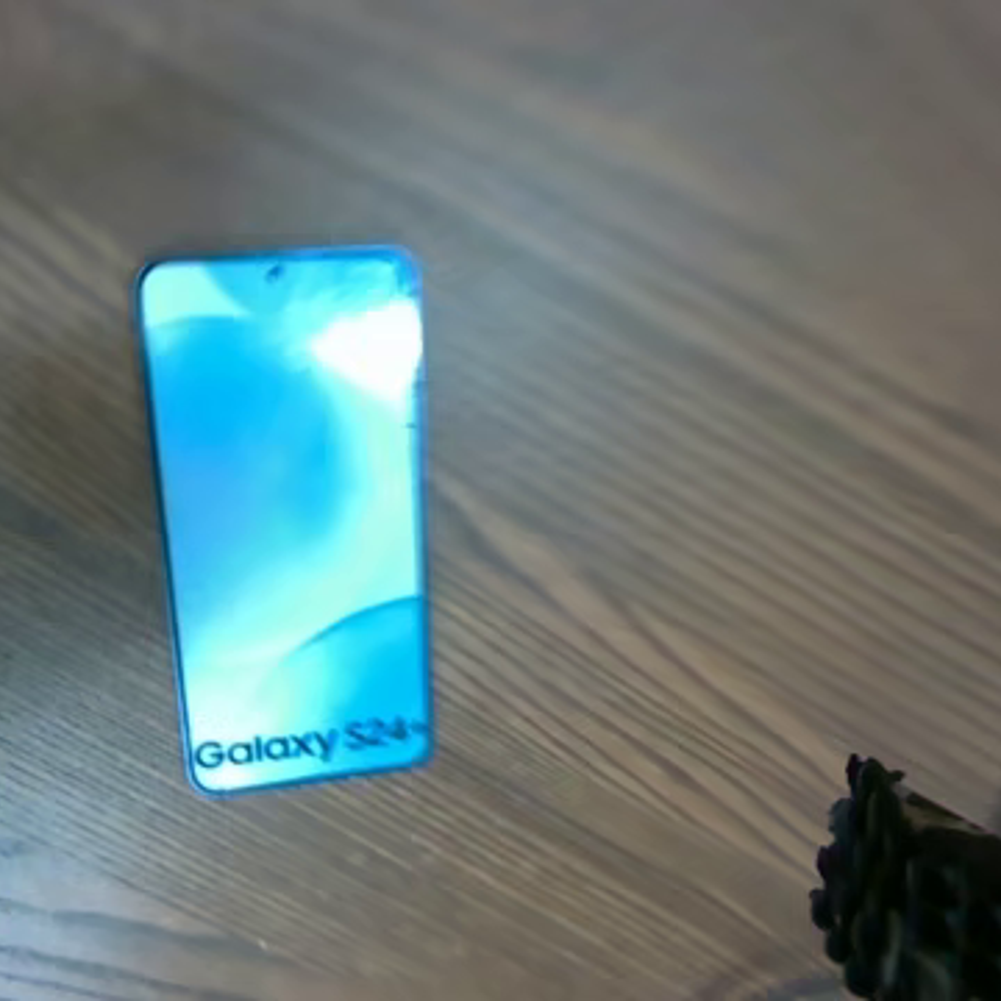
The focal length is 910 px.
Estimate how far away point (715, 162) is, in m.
0.275
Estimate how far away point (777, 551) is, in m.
0.307
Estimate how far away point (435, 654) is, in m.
0.288
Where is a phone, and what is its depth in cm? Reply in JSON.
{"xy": [285, 329], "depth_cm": 24.9}
